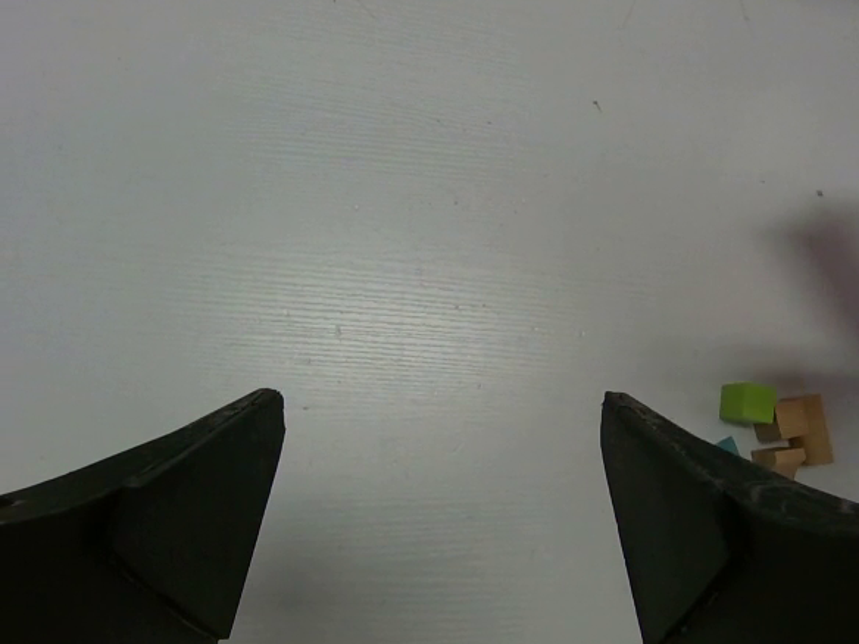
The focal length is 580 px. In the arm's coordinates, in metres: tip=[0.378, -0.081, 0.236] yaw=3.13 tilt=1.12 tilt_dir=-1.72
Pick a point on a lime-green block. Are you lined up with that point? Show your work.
Lime-green block: at (746, 403)
Where the gripper would land, going straight down: (360, 439)
Gap right in the image ≈ 0.262 m
Gap up in the image ≈ 0.025 m
Image right, in the arm's axes = (cos(yaw), sin(yaw)) = (cos(3.13), sin(3.13)) = (-1.000, 0.012)
Image up, in the arm's axes = (-sin(yaw), cos(yaw)) = (-0.012, -1.000)
Move = gap right * image right + gap up * image up = 0.262 * (-1.000, 0.012) + 0.025 * (-0.012, -1.000) = (-0.262, -0.022) m
Target = tip + move = (0.378, -0.081) + (-0.262, -0.022) = (0.116, -0.103) m
Distance to move = sqrt((-0.262)^2 + (-0.022)^2) = 0.263 m
Lined up (within 0.02 m)? 0.263 >= 0.02, so no
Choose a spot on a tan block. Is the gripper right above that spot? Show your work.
Tan block: at (815, 443)
Where the gripper would land, going straight down: (360, 439)
Gap right in the image ≈ 0.320 m
Gap up in the image ≈ -0.001 m
Image right, in the arm's axes = (cos(yaw), sin(yaw)) = (cos(3.13), sin(3.13)) = (-1.000, 0.012)
Image up, in the arm's axes = (-sin(yaw), cos(yaw)) = (-0.012, -1.000)
Move = gap right * image right + gap up * image up = 0.320 * (-1.000, 0.012) + (-0.001) * (-0.012, -1.000) = (-0.320, 0.005) m
Target = tip + move = (0.378, -0.081) + (-0.320, 0.005) = (0.058, -0.076) m
Distance to move = sqrt((-0.320)^2 + 0.005^2) = 0.320 m
Lined up (within 0.02 m)? 0.320 >= 0.02, so no
